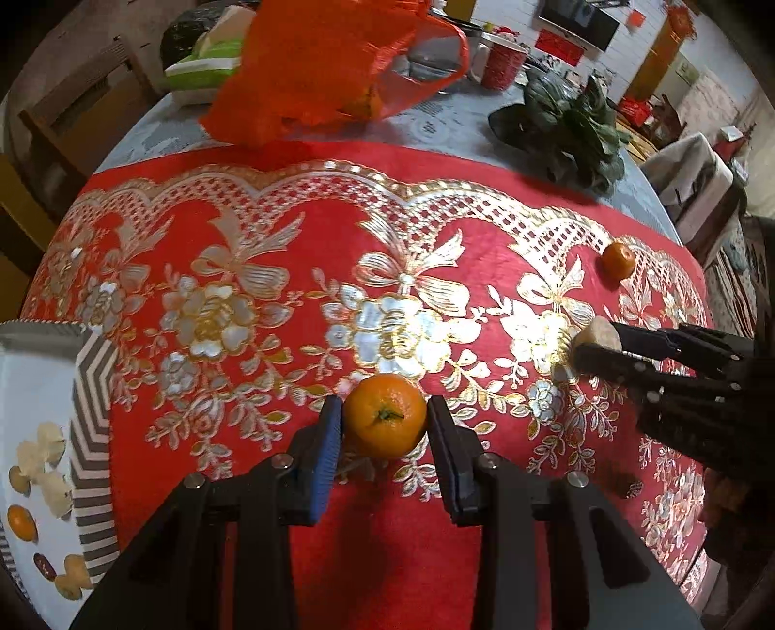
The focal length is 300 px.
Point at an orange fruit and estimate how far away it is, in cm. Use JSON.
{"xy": [383, 414], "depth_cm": 10.4}
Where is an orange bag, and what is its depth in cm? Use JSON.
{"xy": [284, 82], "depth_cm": 15.9}
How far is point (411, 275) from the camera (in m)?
0.176
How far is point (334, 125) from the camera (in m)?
0.234
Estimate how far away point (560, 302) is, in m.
0.184
